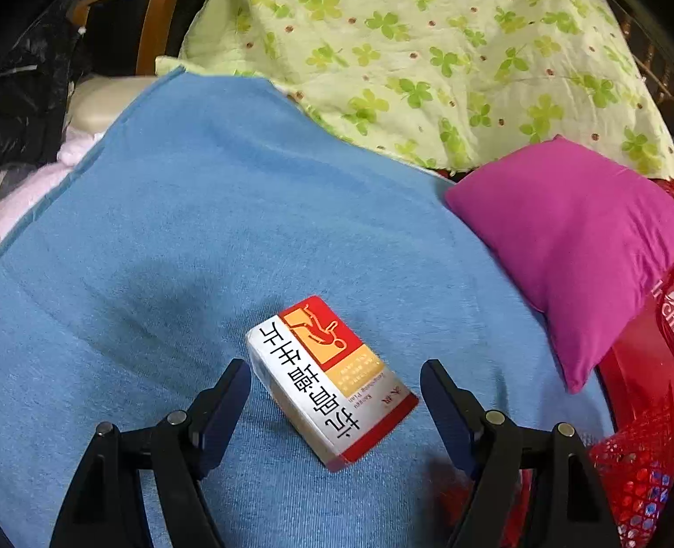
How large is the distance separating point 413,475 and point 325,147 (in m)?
0.438

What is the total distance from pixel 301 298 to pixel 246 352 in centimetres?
5.9

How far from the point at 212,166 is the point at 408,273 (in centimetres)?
25.5

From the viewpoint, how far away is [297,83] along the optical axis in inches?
19.98

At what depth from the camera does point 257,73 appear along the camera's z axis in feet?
1.799

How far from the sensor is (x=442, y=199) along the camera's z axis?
438mm

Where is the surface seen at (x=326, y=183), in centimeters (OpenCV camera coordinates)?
(-1.3, -11.2, 32.6)

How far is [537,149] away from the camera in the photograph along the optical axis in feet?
1.086

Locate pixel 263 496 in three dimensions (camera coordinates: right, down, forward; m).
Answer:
(-0.038, 0.114, 0.101)

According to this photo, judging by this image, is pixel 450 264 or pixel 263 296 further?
pixel 450 264

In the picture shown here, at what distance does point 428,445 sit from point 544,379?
0.185 metres

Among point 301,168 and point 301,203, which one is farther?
point 301,168

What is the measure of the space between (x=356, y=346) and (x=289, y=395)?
41 mm

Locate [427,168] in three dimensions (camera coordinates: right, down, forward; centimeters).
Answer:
(23.2, -27.6, 63.9)

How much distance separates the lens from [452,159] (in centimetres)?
65.4

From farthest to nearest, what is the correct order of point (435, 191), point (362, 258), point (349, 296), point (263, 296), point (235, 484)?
point (435, 191), point (362, 258), point (349, 296), point (263, 296), point (235, 484)

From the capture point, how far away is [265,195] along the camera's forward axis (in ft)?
0.891

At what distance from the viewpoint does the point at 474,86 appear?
0.567 m

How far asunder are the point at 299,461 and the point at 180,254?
0.170 m

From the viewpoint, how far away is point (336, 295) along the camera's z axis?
209mm

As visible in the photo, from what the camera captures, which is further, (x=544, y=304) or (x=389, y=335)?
(x=544, y=304)

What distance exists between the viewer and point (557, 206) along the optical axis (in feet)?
0.855

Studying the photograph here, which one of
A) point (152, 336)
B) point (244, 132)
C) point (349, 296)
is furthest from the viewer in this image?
point (244, 132)
